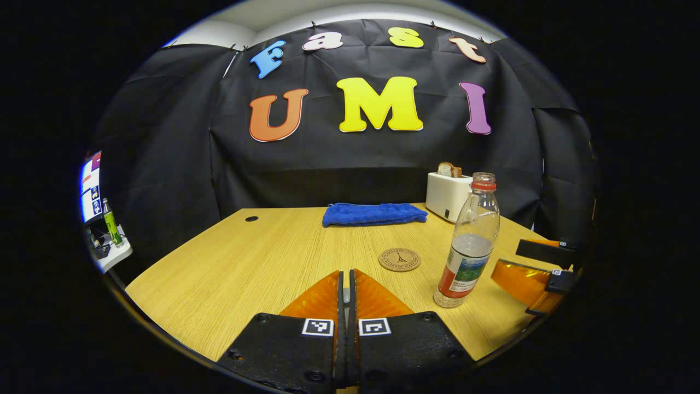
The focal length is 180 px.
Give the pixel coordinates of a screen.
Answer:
(90,186)

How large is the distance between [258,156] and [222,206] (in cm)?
38.2

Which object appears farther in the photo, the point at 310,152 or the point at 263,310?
the point at 310,152

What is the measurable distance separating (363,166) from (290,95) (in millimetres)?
532

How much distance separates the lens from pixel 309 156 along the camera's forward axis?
0.69 metres

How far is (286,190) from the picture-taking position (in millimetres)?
734

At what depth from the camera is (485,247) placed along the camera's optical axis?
148mm

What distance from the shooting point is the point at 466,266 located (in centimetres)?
16.2

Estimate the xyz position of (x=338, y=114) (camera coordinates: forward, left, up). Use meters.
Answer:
(0.643, 0.037, 0.409)

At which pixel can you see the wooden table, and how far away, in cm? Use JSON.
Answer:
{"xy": [246, 258], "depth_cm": 34.4}

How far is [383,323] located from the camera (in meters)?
0.07

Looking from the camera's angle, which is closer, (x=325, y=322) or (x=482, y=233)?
(x=325, y=322)

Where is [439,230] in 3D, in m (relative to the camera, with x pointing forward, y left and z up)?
(0.478, -0.281, -0.102)

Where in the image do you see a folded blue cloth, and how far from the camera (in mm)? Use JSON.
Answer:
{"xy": [374, 214], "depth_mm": 553}

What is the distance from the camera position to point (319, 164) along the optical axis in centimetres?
68.8

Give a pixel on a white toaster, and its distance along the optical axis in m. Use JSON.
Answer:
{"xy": [445, 194], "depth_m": 0.513}

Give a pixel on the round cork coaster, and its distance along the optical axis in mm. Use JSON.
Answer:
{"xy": [400, 259], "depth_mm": 342}

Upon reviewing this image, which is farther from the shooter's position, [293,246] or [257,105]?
[257,105]

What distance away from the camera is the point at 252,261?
33.4 centimetres

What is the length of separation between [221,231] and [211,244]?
0.10 metres

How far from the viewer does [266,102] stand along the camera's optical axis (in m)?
0.66

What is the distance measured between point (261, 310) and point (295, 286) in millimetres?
85

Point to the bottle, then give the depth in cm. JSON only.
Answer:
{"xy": [467, 246], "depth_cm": 16.1}
